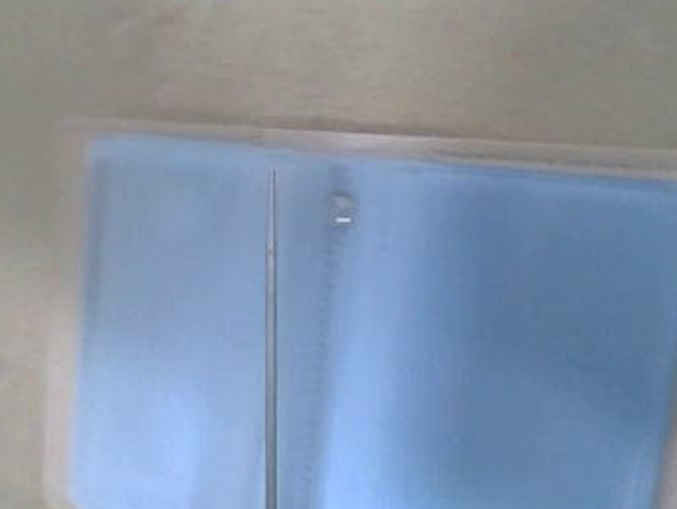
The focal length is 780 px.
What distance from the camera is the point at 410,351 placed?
153 mm

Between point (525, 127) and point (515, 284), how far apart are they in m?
0.028

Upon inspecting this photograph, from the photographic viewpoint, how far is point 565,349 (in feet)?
0.456

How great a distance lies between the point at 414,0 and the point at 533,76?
1.12 inches

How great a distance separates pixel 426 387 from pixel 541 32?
0.068m

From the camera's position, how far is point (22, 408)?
220 mm

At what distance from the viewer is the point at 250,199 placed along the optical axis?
0.172m

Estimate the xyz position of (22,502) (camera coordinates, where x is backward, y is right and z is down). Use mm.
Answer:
(-222, -94, 74)

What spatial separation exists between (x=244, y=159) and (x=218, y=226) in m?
0.016

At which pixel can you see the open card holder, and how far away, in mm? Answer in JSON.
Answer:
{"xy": [501, 365], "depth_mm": 144}

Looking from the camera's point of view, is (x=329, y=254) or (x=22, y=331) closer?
(x=329, y=254)

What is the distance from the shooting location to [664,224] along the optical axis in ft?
0.432

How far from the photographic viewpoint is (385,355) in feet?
0.511

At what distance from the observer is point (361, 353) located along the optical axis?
0.158 meters

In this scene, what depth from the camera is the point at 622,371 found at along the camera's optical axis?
5.31 inches

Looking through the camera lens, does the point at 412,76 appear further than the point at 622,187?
Yes

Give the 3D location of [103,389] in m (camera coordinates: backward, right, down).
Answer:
(-0.196, -0.061, 0.035)

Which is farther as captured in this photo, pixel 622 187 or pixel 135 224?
pixel 135 224
